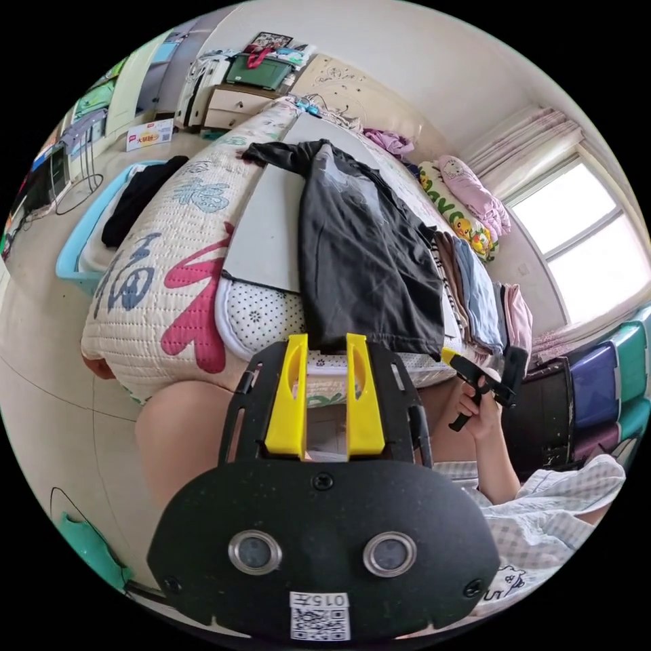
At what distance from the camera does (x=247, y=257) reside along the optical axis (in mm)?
201

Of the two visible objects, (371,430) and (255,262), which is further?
(255,262)

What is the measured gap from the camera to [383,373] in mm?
91

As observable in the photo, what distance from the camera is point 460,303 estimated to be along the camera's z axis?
0.530 meters

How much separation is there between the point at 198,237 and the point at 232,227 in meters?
0.051

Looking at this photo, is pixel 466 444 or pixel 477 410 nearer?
pixel 477 410

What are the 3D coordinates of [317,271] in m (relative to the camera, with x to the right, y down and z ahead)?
(-0.014, -0.074, 0.227)

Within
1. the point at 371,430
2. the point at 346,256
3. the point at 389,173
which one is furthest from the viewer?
the point at 389,173

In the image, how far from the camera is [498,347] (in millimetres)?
530

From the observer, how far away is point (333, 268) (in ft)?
0.800

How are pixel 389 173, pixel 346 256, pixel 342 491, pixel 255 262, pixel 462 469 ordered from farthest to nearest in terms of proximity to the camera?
1. pixel 389 173
2. pixel 462 469
3. pixel 346 256
4. pixel 255 262
5. pixel 342 491

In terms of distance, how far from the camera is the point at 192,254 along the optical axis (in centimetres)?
17.4

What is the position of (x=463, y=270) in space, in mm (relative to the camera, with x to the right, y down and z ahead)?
(485, -219, 560)

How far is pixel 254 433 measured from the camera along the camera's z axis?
0.063 m

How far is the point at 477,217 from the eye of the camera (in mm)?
1052

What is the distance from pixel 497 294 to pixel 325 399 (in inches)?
44.87

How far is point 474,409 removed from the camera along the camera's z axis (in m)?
0.252

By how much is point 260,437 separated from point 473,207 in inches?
72.16

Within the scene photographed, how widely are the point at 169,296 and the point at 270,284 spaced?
111 mm

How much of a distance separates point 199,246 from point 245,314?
0.110m

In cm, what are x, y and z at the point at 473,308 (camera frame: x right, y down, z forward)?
(48.3, -7.7, 52.0)

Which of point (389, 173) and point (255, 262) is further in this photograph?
point (389, 173)

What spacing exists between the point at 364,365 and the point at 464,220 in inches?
67.47
